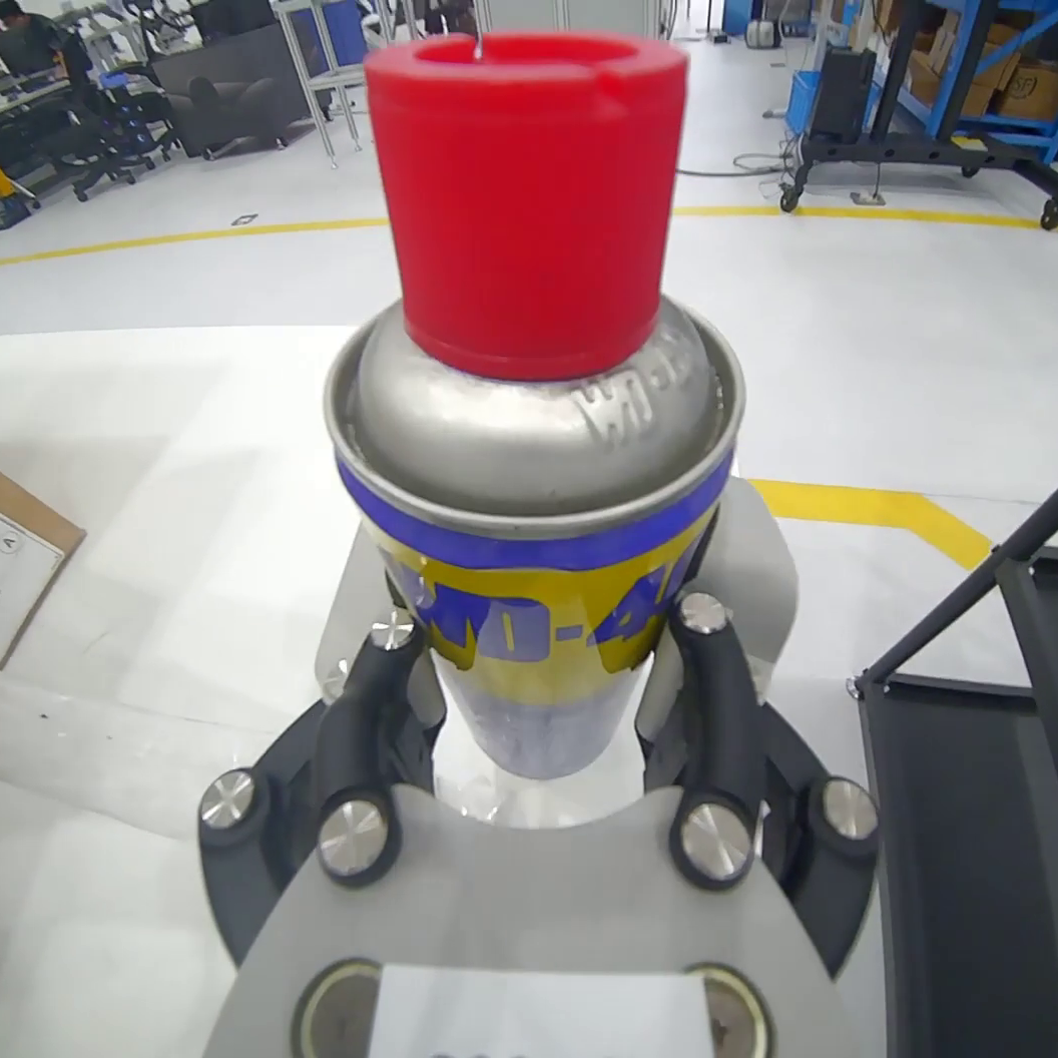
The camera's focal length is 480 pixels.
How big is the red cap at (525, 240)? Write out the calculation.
True span ≈ 4.1 cm
Edge pixels: (525, 34), (525, 380)
Span in pixels = 380 - 34 = 346 px
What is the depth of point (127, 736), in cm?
22.4
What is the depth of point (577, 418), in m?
0.060
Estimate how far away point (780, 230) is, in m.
1.669
